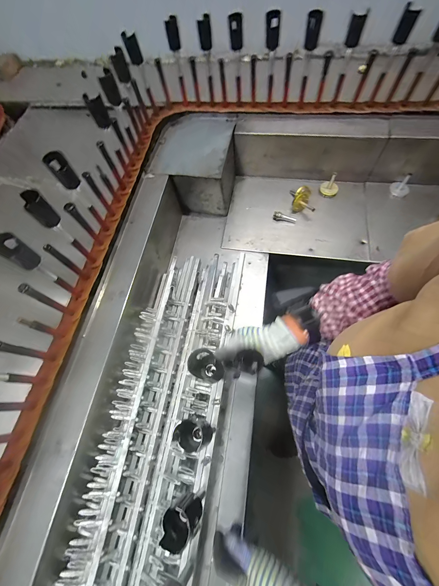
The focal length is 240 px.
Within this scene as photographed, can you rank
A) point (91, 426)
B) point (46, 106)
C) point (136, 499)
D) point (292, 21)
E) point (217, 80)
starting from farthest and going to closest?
point (46, 106) → point (217, 80) → point (292, 21) → point (91, 426) → point (136, 499)

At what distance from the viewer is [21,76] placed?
44.24 inches

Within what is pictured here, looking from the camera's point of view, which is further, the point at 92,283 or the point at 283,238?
the point at 283,238

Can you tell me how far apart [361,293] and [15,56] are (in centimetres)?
173.5

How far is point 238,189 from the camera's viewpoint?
3.148 feet

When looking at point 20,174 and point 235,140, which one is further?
point 20,174

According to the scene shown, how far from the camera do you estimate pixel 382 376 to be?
23.4cm

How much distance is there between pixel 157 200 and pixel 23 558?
878 millimetres

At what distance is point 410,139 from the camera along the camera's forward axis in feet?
2.51

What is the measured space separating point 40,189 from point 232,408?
90.9 centimetres

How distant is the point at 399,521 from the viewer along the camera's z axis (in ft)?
0.62

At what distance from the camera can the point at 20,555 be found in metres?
0.47

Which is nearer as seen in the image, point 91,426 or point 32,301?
point 91,426

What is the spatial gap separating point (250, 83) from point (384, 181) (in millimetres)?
579

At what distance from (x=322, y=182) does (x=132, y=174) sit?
689 mm

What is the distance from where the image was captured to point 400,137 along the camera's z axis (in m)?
0.77

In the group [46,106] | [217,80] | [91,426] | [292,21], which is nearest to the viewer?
[91,426]

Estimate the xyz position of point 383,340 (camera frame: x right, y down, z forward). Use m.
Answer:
(0.163, 0.047, 0.243)

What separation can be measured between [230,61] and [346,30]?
0.32m

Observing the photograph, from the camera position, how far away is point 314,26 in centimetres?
64.8

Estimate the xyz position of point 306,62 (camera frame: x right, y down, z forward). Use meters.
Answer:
(0.243, -0.646, 0.683)

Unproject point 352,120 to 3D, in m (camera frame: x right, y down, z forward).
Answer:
(0.429, -0.554, 0.783)

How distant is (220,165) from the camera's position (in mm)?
766
